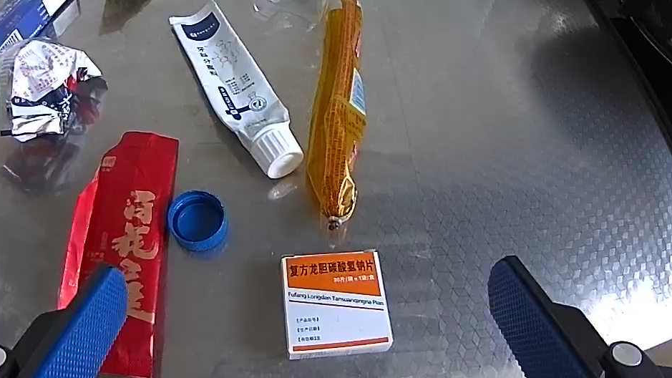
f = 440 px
**Question:** Does the white tube have a width below 0.06 metres? (yes/no)
**Answer:** Yes

**Question:** Considering the gripper fingers open to 0.08 metres, is the small orange-and-white box at column 333, row 293 narrow enough to fit between them? (yes/no)
**Answer:** Yes

**Question:** Which direction in the image, down or up, should the white tube be moved toward the small orange-and-white box at column 333, row 293?
**Answer:** Down

